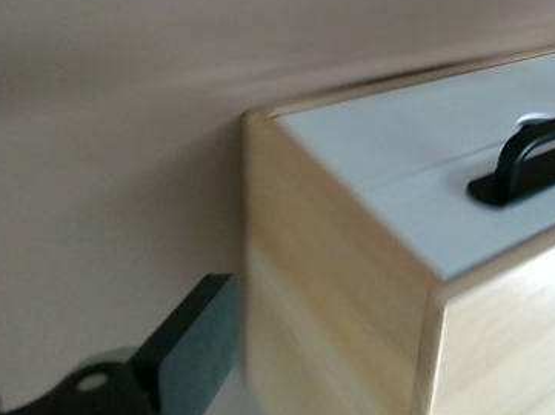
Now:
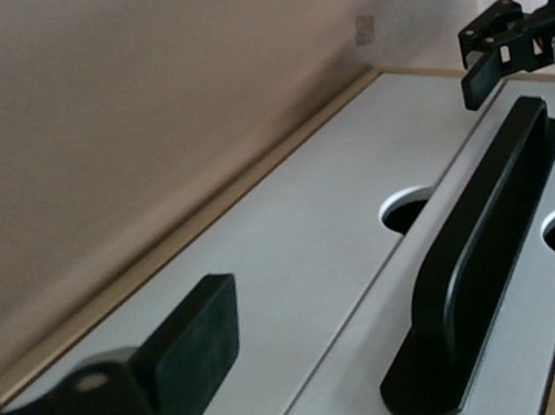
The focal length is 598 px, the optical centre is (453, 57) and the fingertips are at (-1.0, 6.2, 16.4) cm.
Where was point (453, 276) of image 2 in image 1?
[528, 145]
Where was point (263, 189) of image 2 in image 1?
[458, 79]
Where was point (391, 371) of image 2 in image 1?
[478, 180]
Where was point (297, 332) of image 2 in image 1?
[440, 146]
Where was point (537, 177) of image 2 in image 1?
out of view
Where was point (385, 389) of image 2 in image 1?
[470, 185]
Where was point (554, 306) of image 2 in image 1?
out of view
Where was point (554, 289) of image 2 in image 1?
out of view
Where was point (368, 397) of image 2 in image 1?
[460, 184]
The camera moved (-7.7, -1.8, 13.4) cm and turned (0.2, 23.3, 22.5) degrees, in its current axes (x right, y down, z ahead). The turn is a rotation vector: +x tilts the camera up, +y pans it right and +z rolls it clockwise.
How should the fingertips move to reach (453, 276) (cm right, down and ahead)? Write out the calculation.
In image 1: (528, 145)
Lens distortion: small
Corrected for the turn = (528, 145) rotated by (-0.2, -23.3, -22.5) degrees = (316, 161)
Parallax in x = 316 − 453 = -137 px
Pixels from centre = 316 − 453 = -137 px
Depth = (focal length × move right − pixels from centre × move ahead) ÷ parallax = (598 × (-7.7) − (-137) × 13.4) ÷ (-137) = (-4604.6 − (-1835.8)) ÷ (-137) = -2768.8 ÷ (-137) = 20.2 cm
Right of the camera = (x − centre x) × depth ÷ focal length = (453 − 453) × 20.2 ÷ 598 = 0.0 cm
Down from the camera = (y − centre y) × depth ÷ focal length = (276 − 57) × 20.2 ÷ 598 = 7.4 cm
From the fingertips = (right, down, depth) − fingertips = (0.0, 7.4, 20.2) − (-1.0, 6.2, 16.4) = (1.0, 1.2, 3.8) cm
Between the fingers? no
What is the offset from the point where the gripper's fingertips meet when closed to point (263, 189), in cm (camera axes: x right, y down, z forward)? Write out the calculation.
In image 1: (458, 79)
Lens distortion: small
Corrected for the turn = (458, 79) rotated by (-0.2, -23.3, -22.5) degrees = (218, 129)
Parallax in y = 129 − 189 = -60 px
Pixels from centre = 129 − 57 = 72 px
Depth = (focal length × move down − pixels from centre × move ahead) ÷ parallax = (598 × (-1.8) − 72 × 13.4) ÷ (-60) = (-1076.4 − 964.8) ÷ (-60) = -2041.2 ÷ (-60) = 34.0 cm
Right of the camera = (x − centre x) × depth ÷ focal length = (263 − 453) × 34.0 ÷ 598 = -10.8 cm
Down from the camera = (y − centre y) × depth ÷ focal length = (189 − 57) × 34.0 ÷ 598 = 7.5 cm
From the fingertips = (right, down, depth) − fingertips = (-10.8, 7.5, 34.0) − (-1.0, 6.2, 16.4) = (-9.8, 1.3, 17.6) cm
Between the fingers? no
